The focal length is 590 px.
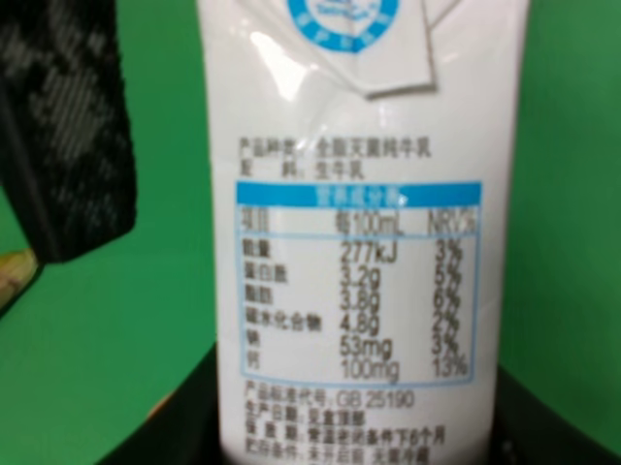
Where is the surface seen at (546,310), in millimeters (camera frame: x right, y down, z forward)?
(146, 50, 367)

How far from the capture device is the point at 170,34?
1.682ft

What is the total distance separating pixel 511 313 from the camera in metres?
0.370

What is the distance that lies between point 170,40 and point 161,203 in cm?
16.4

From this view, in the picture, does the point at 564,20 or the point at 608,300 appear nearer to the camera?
the point at 608,300

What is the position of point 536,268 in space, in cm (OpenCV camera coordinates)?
(14.5, 2.5, 37.9)

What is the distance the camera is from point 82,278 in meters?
0.409

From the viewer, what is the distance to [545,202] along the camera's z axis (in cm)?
39.7

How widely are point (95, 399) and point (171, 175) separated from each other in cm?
16.6

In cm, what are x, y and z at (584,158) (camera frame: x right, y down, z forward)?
(18.6, -4.8, 40.2)

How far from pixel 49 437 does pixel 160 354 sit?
0.259 ft

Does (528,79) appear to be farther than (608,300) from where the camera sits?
Yes

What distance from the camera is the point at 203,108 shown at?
46.6 cm

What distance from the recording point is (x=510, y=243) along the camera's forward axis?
1.282 ft

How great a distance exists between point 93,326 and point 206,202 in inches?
4.46

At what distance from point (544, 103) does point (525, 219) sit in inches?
3.54

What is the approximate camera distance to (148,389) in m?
0.368

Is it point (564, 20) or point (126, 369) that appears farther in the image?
point (564, 20)

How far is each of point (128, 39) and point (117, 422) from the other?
32.3 centimetres

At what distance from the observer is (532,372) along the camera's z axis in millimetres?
353

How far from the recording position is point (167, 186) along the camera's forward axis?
43.8 centimetres
